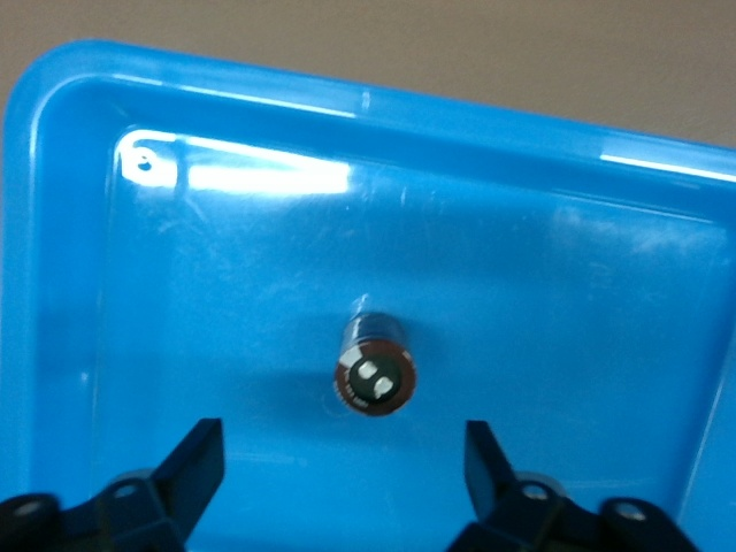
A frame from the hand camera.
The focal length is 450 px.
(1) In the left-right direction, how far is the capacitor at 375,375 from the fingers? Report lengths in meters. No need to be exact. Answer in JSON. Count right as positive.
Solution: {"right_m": 0.01}
